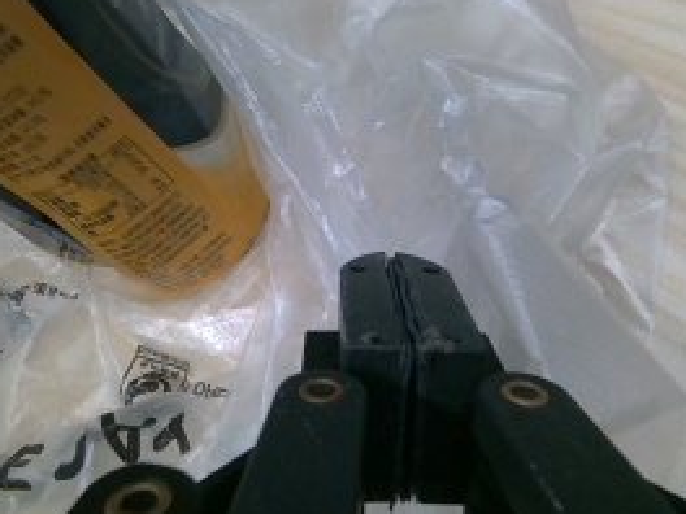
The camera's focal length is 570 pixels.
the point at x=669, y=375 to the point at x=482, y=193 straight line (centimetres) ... 5.8
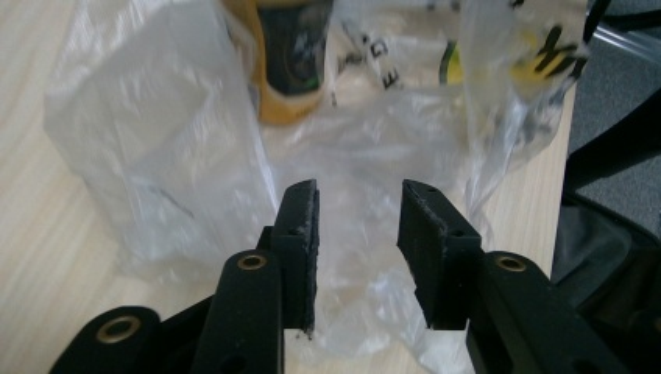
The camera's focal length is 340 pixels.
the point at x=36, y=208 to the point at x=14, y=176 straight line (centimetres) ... 2.4
